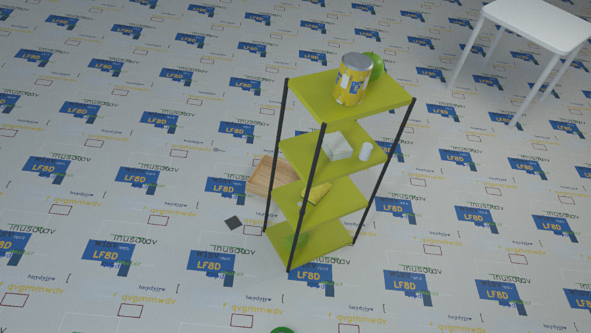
Please report the distance between the lens and the tile near 233,222.
~1.58 m.
What is the distance between the camera and the box near 336,146?
~1.23 m.
Please tell me the depth of the cylinder near 365,151 as seen from the camera.
~1.22 m.
Find the real distance, not the image one, between the cylinder near 365,151 and the tile near 233,222.
~0.61 m.
Any idea how far the box near 336,146 is from point 247,191?
~0.57 m.
The can near 352,78 is how far from the camera?
~0.99 m.
Need depth of point 357,61 from the camera.
~0.99 m.
